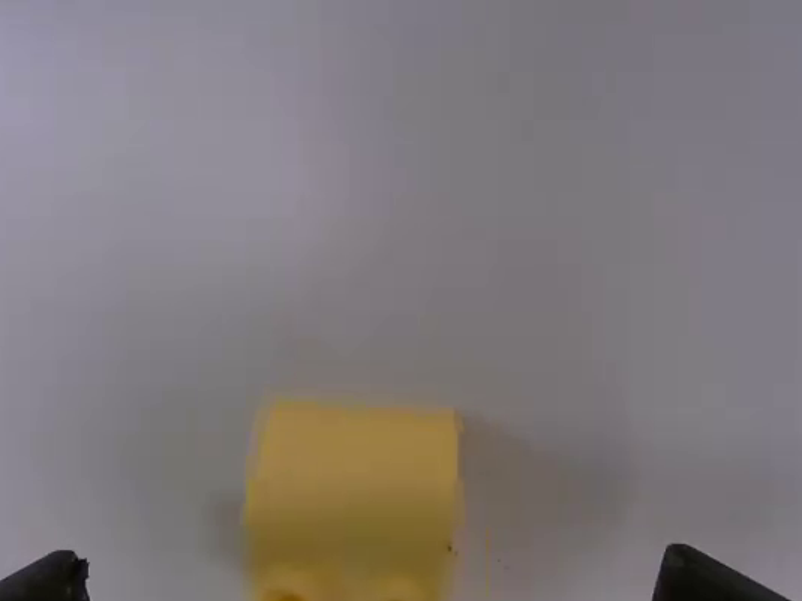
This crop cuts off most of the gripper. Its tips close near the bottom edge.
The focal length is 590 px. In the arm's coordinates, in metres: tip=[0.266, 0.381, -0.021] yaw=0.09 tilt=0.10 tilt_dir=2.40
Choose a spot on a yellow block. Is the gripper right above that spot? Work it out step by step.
Yellow block: pixel (353, 525)
Where the gripper would land: (371, 582)
Error right in the image ≈ -0.003 m
Error up in the image ≈ 0.016 m
Image right, in the arm's axes = (cos(yaw), sin(yaw)) = (cos(0.09), sin(0.09)) = (0.996, 0.090)
Image up, in the arm's axes = (-sin(yaw), cos(yaw)) = (-0.090, 0.996)
Move = error right × image right + error up × image up = -0.003 × (0.996, 0.090) + 0.016 × (-0.090, 0.996) = (-0.004, 0.016) m
New position = tip + move = (0.266, 0.381) + (-0.004, 0.016) = (0.262, 0.397) m
Length of the move = √((-0.004)² + 0.016²) = 0.016 m
Lined up (within 0.02 m)? 0.016 < 0.02, so yes
